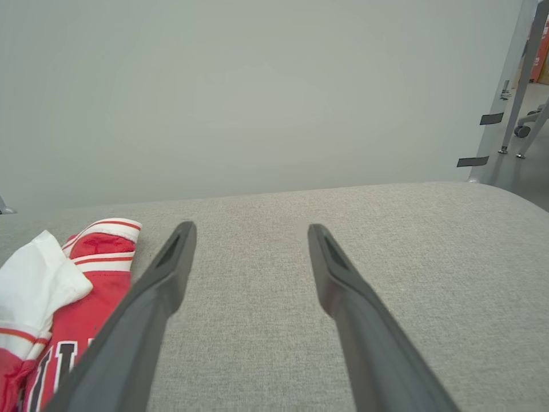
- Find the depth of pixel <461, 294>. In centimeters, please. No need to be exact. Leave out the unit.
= 24
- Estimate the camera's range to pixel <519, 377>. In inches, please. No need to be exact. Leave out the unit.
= 7
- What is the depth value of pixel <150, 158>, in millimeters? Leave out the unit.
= 616
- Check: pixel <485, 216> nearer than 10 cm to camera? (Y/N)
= N
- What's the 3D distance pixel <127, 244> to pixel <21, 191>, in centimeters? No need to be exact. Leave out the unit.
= 65
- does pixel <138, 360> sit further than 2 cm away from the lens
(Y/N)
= Y
